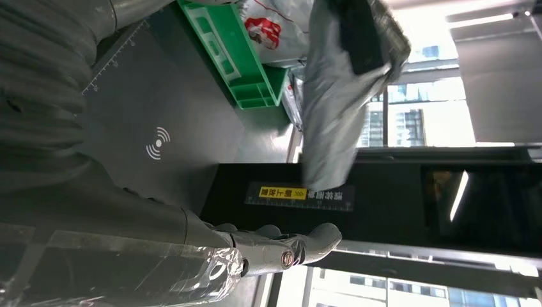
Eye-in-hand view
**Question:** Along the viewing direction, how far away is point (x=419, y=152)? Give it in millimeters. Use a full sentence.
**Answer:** Relative to the camera, point (x=419, y=152) sits at a depth of 2831 millimeters.

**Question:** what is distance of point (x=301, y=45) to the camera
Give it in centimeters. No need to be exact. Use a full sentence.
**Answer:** Point (x=301, y=45) appears at a camera distance of 76 centimeters.

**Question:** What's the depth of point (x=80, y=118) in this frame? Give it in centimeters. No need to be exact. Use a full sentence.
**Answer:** Along the camera's viewing axis, point (x=80, y=118) is 35 centimeters out.

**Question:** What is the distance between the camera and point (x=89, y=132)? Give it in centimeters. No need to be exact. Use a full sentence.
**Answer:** Point (x=89, y=132) has a depth from the camera of 35 centimeters.

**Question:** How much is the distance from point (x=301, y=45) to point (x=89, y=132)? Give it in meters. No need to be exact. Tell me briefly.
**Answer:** Straight-line distance, point (x=301, y=45) to point (x=89, y=132): 0.58 meters.

